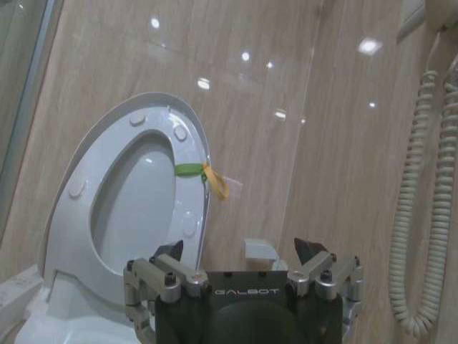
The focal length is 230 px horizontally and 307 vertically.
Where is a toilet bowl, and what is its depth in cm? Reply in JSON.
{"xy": [123, 204], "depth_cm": 64.1}
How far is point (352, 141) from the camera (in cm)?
52.2
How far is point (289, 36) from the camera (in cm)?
100.7
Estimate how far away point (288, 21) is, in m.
1.01
